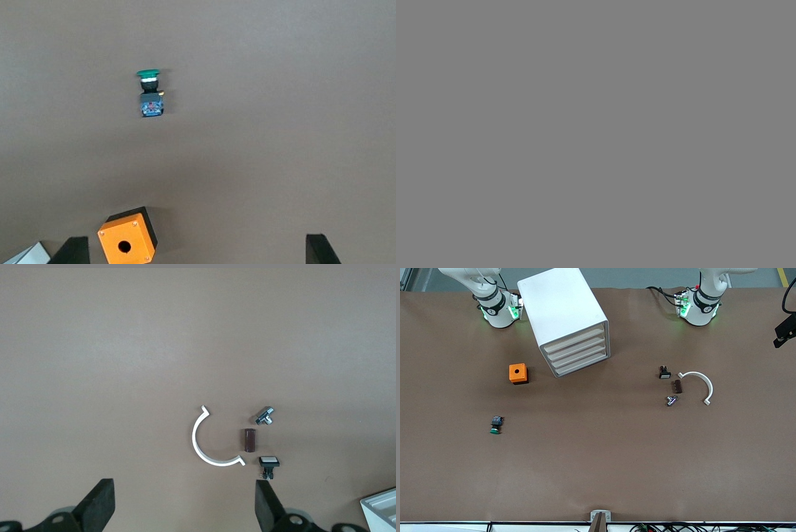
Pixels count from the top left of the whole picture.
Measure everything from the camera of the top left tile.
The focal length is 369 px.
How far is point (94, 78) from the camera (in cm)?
64.4
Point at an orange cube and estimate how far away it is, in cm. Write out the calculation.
Position in the image: (127, 238)
Endpoints: (103, 249), (150, 234)
Size in the image = √((150 - 103)² + (249 - 234)²) = 49 px
Real size ≈ 8.1 cm
Distance from the camera = focal length · real size / size in the image = 369 · 8.1 / 49 = 61.0 cm
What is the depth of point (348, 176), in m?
0.660
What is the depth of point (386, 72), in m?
0.635
